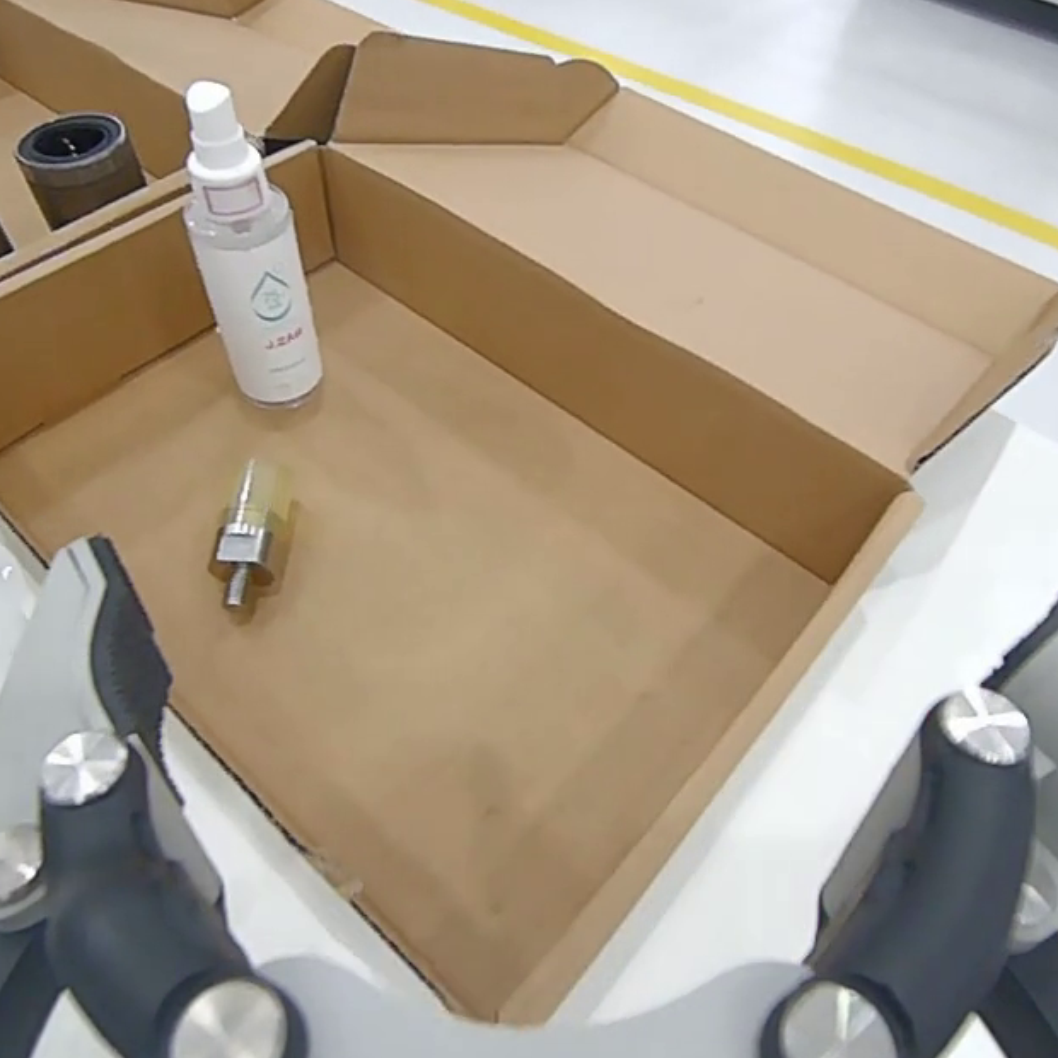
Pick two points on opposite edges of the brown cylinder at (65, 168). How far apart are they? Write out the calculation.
True size ≈ 5.1 cm
Endpoints: (29, 186), (126, 138)
Size in pixels = √((126 − 29)² + (186 − 138)²) = 108 px
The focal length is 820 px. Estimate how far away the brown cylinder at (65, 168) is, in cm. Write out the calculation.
Distance from the camera = focal length × true size / size in pixels = 820 × 5.1 / 108 = 38.7 cm
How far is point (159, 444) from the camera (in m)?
0.365
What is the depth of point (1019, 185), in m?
1.882
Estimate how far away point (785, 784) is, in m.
0.295
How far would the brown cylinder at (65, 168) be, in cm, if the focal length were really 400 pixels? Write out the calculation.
Distance from the camera = focal length × true size / size in pixels = 400 × 5.1 / 108 = 18.9 cm
